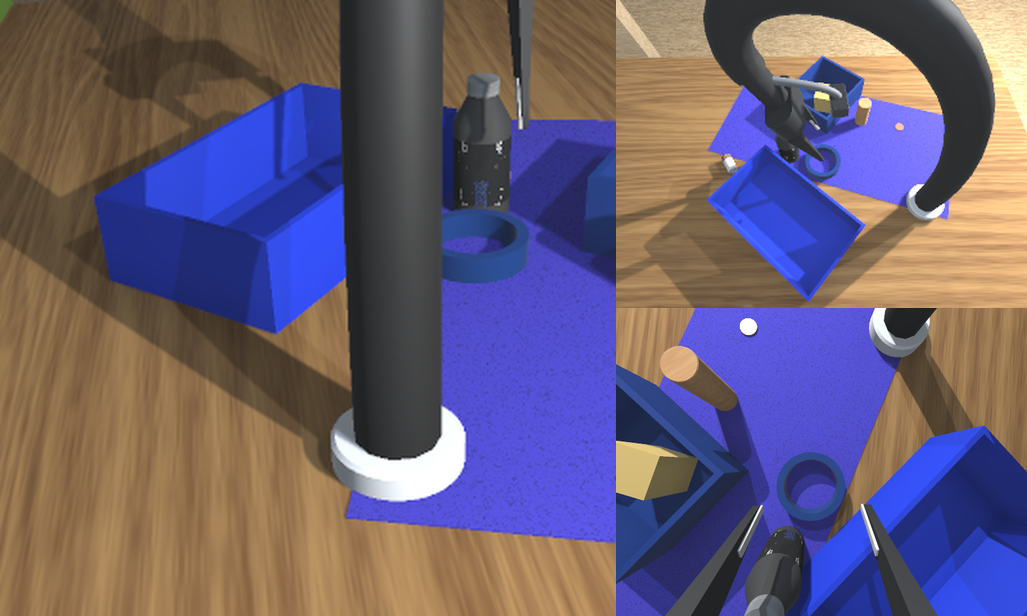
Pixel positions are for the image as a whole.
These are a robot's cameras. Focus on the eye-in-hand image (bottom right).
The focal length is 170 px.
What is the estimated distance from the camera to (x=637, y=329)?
0.246 metres

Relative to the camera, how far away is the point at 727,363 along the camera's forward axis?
0.252 meters

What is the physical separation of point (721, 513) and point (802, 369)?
0.252 metres

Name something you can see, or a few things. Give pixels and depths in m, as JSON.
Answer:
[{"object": "block", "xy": [651, 470], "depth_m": 0.180}, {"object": "cylinder", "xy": [697, 377], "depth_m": 0.167}, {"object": "bottle", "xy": [776, 574], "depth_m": 0.151}, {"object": "coin", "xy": [748, 326], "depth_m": 0.253}, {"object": "bin", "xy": [936, 537], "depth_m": 0.266}]

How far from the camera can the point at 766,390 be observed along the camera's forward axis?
25.5 cm

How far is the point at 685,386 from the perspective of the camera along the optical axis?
6.74 inches

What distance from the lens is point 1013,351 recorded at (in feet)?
0.933

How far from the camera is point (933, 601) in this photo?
0.259 m

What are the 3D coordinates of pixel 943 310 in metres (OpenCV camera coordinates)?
(0.203, -0.253, 0.277)

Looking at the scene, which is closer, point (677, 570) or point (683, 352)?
point (683, 352)

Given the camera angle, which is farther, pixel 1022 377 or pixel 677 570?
pixel 1022 377

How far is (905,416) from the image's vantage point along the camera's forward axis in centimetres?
27.0

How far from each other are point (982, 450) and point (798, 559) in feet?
0.839

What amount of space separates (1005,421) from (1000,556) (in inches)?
8.50

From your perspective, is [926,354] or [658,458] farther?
[926,354]

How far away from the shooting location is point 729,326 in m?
0.253

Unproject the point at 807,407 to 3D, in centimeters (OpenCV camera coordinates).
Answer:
(-2.2, -8.4, 25.9)

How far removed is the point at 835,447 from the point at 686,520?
0.703 ft
